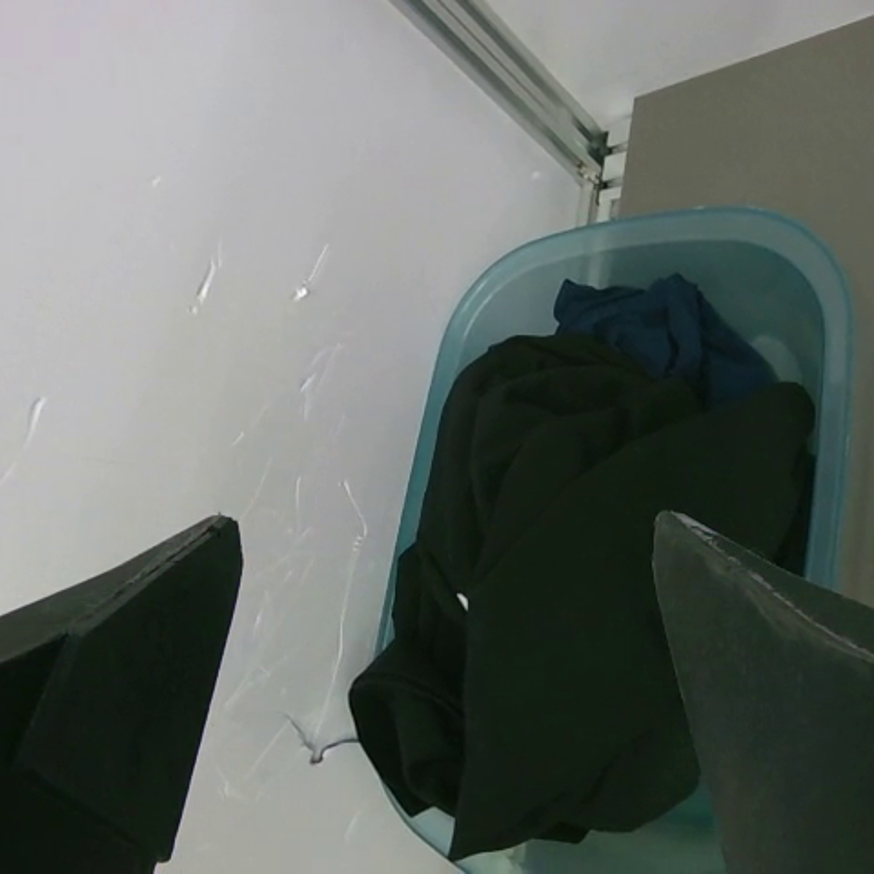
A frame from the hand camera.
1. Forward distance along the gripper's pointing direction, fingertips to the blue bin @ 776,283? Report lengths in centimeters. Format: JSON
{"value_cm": 21.5}
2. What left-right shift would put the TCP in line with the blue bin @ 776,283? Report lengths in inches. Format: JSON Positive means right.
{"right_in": 6.7}
